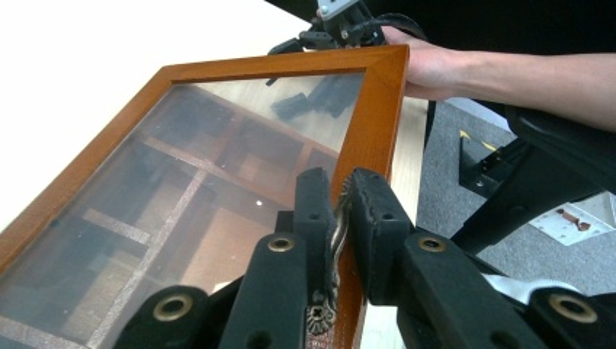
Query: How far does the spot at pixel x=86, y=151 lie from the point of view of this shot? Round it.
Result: 22 cm
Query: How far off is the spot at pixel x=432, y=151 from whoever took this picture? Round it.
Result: 155 cm
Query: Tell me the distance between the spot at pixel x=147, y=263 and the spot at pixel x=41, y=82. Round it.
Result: 24 cm
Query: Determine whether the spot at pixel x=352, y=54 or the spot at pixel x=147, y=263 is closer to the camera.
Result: the spot at pixel x=147, y=263
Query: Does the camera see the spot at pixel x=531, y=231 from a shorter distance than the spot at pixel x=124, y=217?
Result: nope
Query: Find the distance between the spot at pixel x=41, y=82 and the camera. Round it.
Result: 30 cm
